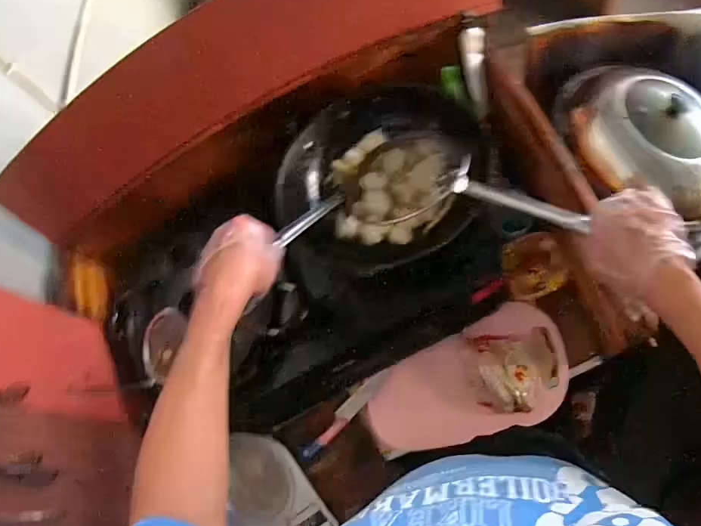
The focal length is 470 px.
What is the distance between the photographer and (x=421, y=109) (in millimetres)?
697

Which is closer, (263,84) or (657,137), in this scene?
(657,137)

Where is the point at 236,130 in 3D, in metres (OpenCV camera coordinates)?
(-0.195, -0.223, 0.741)

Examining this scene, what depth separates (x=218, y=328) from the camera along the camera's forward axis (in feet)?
1.476

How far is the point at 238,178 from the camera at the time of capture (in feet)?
2.504

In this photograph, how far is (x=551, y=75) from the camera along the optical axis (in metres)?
0.626

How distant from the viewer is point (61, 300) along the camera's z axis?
2.560 ft

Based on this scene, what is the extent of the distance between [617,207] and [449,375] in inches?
16.56

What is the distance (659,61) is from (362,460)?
2.700 ft

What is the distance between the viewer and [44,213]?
0.729 m

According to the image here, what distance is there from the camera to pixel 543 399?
2.260ft

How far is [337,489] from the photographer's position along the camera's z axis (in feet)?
2.395

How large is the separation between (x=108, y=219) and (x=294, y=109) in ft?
1.239

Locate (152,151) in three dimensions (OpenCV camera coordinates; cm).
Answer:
(-34.5, -20.0, 73.8)

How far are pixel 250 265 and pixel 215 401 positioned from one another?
143mm

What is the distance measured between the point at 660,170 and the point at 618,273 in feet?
1.068

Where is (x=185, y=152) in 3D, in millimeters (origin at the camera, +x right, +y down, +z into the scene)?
(-286, -193, 748)

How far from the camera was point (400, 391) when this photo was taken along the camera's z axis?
2.448 feet

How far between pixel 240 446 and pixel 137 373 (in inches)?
8.78
